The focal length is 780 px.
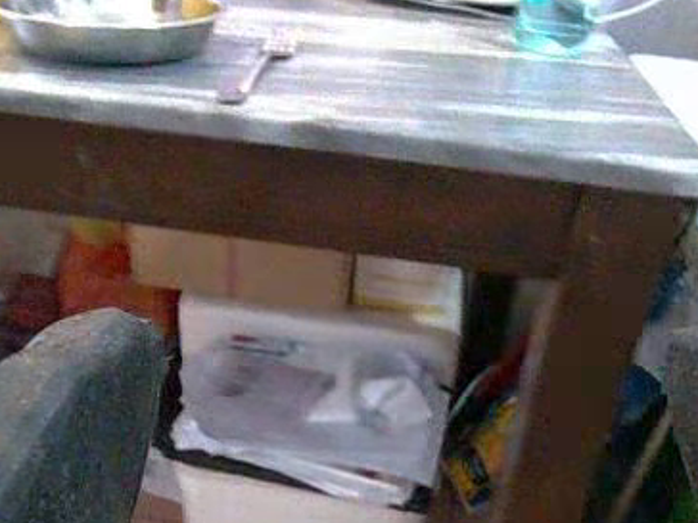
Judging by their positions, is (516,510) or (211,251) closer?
(516,510)

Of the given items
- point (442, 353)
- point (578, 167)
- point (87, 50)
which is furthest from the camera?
point (442, 353)

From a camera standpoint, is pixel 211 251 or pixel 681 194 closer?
pixel 681 194

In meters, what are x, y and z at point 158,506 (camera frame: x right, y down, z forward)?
(-0.267, 0.342, 1.075)

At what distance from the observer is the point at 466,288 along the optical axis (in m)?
1.14

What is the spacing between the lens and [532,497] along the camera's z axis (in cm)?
59.0

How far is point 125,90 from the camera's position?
47.7 centimetres

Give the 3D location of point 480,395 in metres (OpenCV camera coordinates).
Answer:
(0.179, 0.182, 1.052)

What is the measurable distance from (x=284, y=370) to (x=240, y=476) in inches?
5.77

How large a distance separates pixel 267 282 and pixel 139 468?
945 mm

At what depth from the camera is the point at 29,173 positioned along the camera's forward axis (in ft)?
1.74

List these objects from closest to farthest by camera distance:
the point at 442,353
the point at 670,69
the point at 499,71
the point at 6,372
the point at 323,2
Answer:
the point at 6,372 → the point at 499,71 → the point at 670,69 → the point at 323,2 → the point at 442,353

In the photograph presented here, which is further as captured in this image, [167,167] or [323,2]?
[323,2]

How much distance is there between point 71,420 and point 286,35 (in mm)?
609

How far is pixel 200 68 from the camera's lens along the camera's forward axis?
0.53 metres

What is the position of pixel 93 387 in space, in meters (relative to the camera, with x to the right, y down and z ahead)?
(-0.025, 0.012, 0.077)

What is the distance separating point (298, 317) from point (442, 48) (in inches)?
18.35

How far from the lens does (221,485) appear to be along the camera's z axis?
34.81 inches

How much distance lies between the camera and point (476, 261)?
0.51 meters

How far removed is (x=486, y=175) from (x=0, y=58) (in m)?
0.32

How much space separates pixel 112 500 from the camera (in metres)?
0.08

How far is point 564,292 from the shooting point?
505 mm

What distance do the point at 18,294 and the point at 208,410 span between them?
1.358ft
